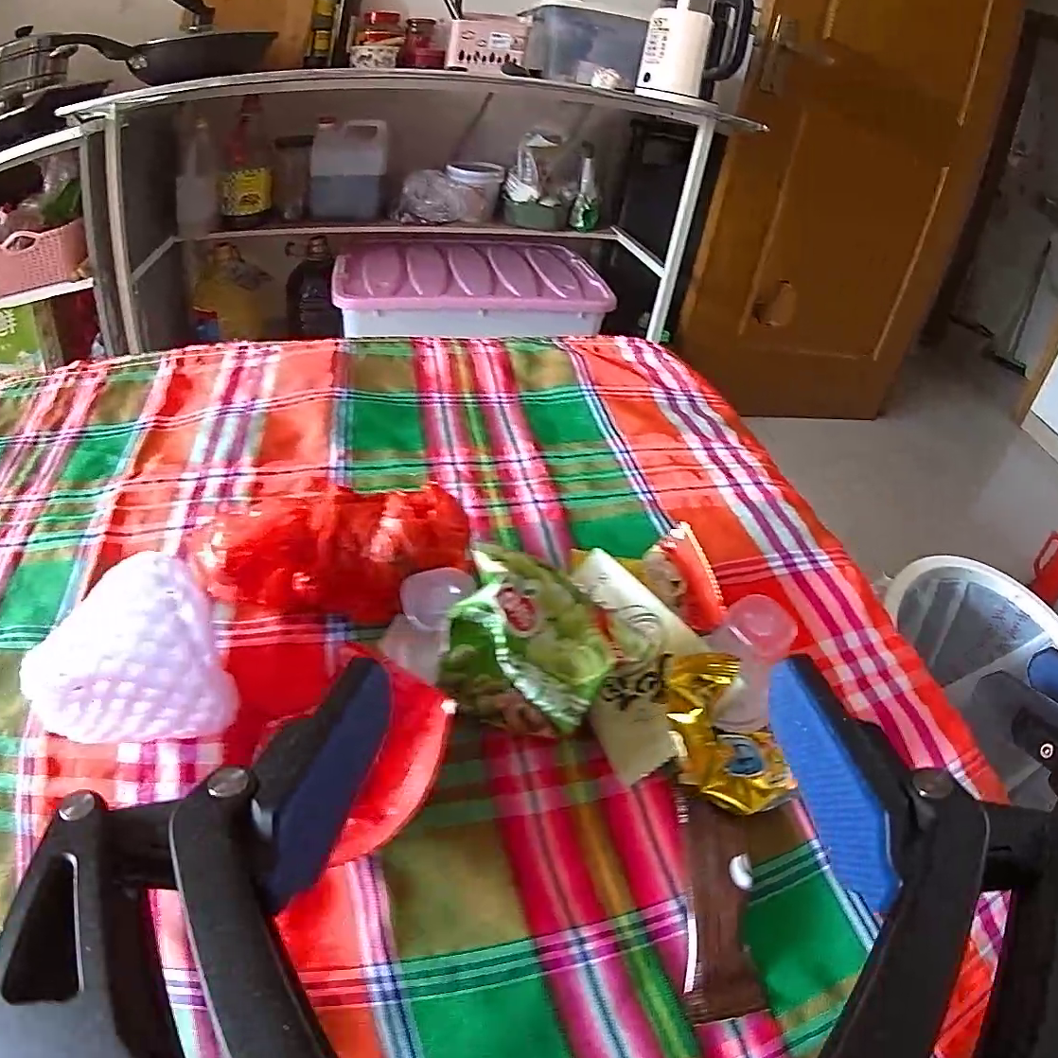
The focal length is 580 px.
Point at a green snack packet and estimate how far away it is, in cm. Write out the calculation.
Location: (530, 656)
Edges: (450, 613), (602, 681)
Apparent span = √((602 − 450)² + (681 − 613)²) = 167 px
True span ≈ 5.1 cm
Distance = focal length × true span ÷ apparent span = 580 × 5.1 ÷ 167 = 17.7 cm
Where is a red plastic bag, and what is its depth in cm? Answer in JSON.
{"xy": [341, 554], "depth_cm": 19.2}
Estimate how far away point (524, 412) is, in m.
0.355
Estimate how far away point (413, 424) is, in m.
0.324
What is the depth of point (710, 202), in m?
1.067
